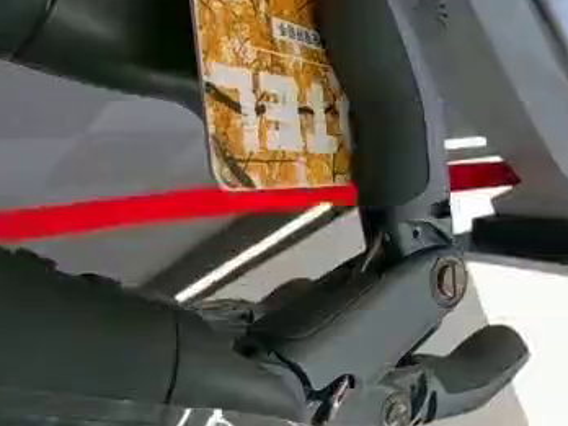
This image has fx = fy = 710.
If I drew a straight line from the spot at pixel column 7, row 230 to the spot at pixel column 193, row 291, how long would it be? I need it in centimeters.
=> around 400.6 cm
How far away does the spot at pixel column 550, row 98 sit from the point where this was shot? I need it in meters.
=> around 1.166 m
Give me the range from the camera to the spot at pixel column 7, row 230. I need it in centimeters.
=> around 74.5 cm
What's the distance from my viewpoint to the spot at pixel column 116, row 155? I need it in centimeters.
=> around 289.1 cm
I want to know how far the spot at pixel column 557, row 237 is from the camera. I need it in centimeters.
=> around 103.5 cm
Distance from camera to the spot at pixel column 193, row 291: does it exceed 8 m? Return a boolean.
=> false
